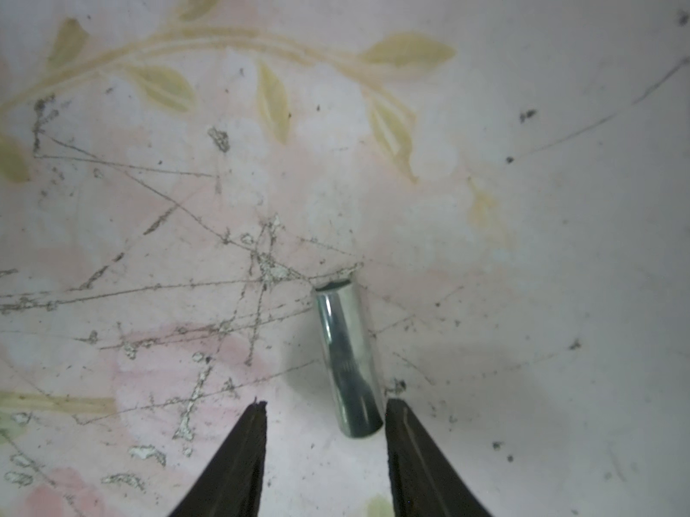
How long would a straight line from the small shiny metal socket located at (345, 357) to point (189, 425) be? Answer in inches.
~3.0 in

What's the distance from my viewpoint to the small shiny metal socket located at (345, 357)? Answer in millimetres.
~102 mm

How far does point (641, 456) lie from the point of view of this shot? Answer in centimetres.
~10.9 cm

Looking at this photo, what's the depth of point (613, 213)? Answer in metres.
~0.099 m

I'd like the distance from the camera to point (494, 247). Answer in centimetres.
~10.3 cm

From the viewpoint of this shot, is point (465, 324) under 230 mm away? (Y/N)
Y

